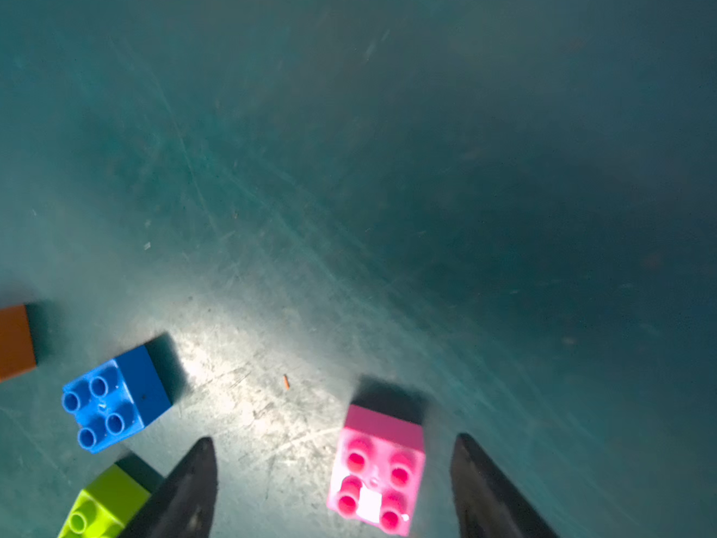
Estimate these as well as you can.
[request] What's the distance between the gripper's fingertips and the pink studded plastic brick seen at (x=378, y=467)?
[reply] 1.9 inches
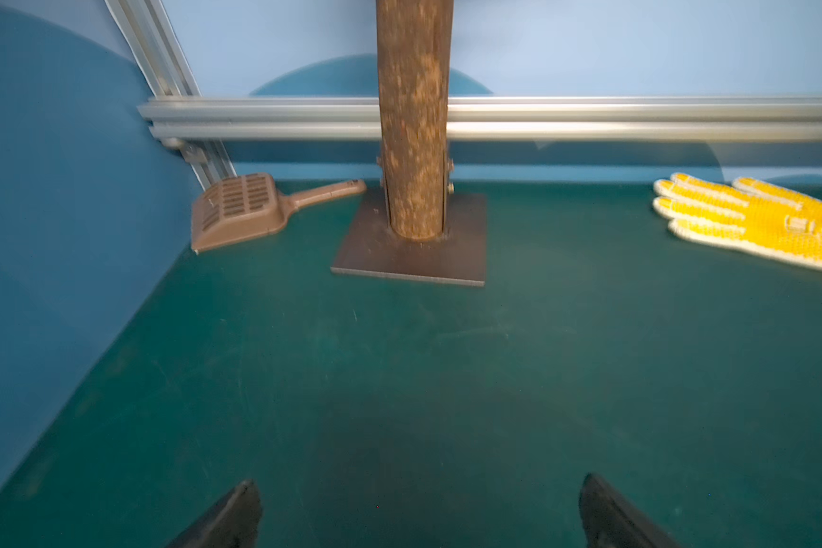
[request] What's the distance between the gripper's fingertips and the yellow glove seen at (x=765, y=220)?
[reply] 16.4 inches
